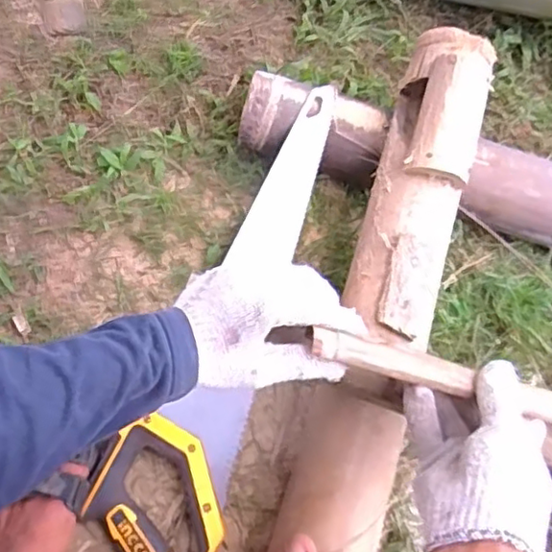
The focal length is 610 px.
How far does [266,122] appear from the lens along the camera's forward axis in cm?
76.0

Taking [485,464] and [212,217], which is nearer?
[485,464]

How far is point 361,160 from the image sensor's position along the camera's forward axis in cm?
77.0

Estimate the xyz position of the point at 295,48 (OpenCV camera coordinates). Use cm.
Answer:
(2.8, -34.7, 91.0)

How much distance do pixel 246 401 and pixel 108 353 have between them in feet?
0.776

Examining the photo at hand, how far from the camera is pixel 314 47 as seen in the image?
0.901 meters

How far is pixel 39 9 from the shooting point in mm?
870

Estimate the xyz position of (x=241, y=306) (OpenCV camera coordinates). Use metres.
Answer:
(-0.030, 0.022, 0.498)

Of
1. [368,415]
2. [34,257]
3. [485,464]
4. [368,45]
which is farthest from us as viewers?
[368,45]

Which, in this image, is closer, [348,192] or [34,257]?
[34,257]

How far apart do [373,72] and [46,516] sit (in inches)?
28.02

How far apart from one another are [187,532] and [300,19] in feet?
2.350

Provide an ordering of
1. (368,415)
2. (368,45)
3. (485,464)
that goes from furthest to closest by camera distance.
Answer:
(368,45) > (368,415) > (485,464)

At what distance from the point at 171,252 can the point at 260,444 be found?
0.804 ft

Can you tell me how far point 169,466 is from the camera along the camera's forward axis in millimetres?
690

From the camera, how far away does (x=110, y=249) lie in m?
0.771

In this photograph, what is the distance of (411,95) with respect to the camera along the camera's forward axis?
0.755m

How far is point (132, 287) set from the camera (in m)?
0.763

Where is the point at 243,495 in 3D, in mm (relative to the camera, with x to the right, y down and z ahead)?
(-40, 219, 680)

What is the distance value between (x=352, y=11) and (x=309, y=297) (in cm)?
59.0

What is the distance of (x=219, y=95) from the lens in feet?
2.841

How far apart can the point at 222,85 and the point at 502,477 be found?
624 millimetres
